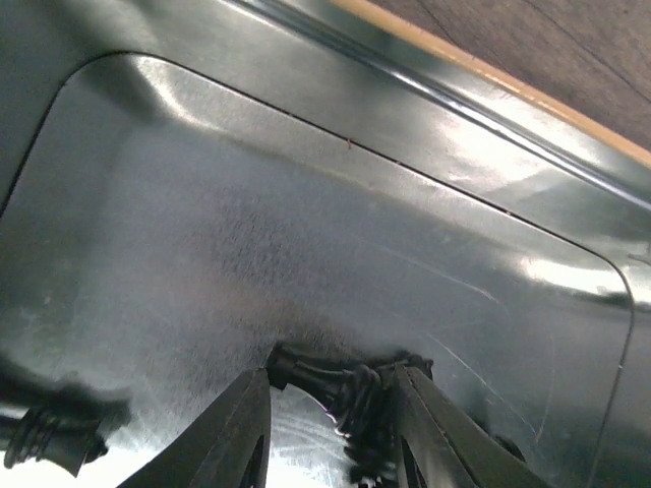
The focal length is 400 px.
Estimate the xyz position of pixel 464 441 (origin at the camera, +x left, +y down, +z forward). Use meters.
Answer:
(-0.021, 0.030, 0.060)

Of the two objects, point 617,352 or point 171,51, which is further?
point 617,352

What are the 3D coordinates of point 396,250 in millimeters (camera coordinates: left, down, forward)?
(-19, 1, 114)

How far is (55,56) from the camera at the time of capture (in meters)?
0.086

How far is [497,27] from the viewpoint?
126 mm

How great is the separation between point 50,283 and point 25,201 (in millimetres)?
20

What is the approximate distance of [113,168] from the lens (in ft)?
0.319

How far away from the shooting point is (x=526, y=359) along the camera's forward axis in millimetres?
123

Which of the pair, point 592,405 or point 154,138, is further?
point 592,405

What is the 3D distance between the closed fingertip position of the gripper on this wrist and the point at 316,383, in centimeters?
0.6

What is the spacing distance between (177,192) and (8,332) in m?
0.050

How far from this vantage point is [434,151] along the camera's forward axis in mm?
96

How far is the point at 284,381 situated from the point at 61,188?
0.073 m

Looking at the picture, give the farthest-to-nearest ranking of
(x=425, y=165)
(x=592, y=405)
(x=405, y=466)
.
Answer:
(x=592, y=405)
(x=425, y=165)
(x=405, y=466)

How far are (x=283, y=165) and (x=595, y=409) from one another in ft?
0.415

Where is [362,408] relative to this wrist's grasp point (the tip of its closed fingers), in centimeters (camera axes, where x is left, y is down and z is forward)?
(-0.7, 0.4, 0.0)

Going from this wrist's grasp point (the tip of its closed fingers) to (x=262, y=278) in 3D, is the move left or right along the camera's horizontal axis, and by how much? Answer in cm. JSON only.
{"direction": "left", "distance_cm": 1.8}

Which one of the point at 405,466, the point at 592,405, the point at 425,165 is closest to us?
the point at 405,466

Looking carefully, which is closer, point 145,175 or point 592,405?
point 145,175

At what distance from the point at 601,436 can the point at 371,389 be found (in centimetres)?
8.9

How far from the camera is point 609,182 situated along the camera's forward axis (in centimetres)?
7.8

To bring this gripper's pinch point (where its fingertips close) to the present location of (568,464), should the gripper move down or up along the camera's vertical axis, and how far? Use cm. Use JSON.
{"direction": "down", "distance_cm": 3.5}

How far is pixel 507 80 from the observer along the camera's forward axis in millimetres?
63

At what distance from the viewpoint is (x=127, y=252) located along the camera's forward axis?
0.098m

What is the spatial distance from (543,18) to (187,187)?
0.415ft

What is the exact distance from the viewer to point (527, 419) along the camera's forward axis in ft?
0.404

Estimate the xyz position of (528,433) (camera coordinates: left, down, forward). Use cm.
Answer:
(-6.2, 5.8, 12.3)
